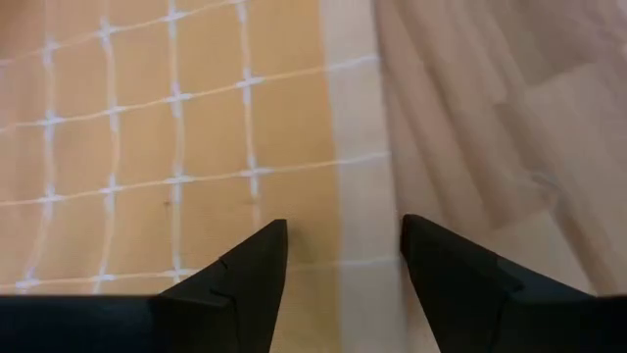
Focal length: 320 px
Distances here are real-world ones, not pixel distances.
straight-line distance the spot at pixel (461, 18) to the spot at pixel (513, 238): 6.9 cm
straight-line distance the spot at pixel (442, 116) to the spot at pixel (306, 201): 5.2 cm
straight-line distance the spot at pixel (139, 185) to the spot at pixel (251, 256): 7.6 cm
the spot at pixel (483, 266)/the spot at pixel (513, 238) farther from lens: the spot at pixel (513, 238)
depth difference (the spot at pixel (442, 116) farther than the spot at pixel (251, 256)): 2.3 cm
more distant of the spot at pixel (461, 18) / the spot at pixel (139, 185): the spot at pixel (139, 185)
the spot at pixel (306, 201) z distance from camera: 11.0 cm
